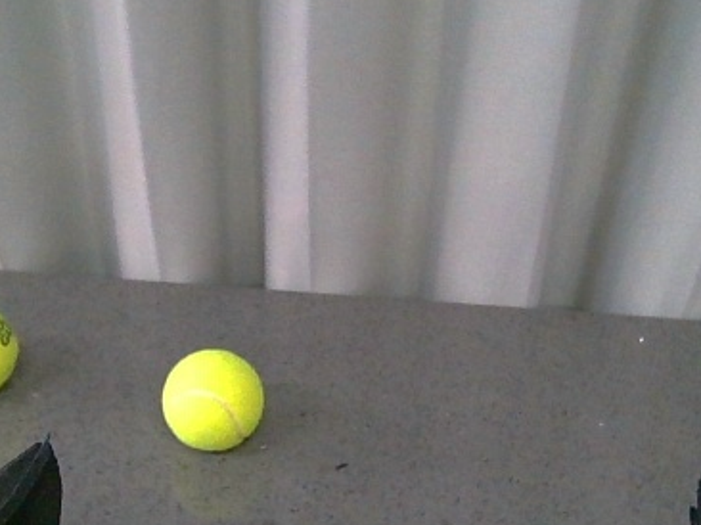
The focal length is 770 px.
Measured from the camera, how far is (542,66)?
60.8cm

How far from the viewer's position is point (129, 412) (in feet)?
1.780

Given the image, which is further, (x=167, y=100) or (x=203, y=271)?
(x=203, y=271)

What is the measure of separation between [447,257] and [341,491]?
0.292 metres

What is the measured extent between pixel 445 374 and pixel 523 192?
0.173 meters

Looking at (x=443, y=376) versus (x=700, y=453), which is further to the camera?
(x=443, y=376)

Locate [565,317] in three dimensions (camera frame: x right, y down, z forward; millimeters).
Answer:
(195, 50, 704)

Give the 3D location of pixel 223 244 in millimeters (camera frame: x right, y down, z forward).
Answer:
(-124, -17, 734)

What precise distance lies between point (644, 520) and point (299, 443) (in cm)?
22.7

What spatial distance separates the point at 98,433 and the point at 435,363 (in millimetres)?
269

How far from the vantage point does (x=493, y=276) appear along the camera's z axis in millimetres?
711

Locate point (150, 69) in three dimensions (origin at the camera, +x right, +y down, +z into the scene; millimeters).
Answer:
(-162, -155, 615)

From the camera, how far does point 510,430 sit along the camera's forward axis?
554 millimetres

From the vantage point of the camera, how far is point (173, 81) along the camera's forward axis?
631 mm

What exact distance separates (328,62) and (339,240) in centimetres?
16.5

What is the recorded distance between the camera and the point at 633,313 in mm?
726

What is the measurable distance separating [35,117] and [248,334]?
271mm

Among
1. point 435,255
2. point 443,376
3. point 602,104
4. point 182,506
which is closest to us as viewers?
point 182,506

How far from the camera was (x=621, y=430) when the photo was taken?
0.563m

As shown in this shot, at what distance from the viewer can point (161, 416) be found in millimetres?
540

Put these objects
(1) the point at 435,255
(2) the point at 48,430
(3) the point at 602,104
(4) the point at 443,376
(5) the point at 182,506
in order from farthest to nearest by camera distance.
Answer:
(1) the point at 435,255, (3) the point at 602,104, (4) the point at 443,376, (2) the point at 48,430, (5) the point at 182,506

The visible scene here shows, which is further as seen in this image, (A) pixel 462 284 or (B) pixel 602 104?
(A) pixel 462 284

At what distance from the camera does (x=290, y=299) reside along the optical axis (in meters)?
0.703
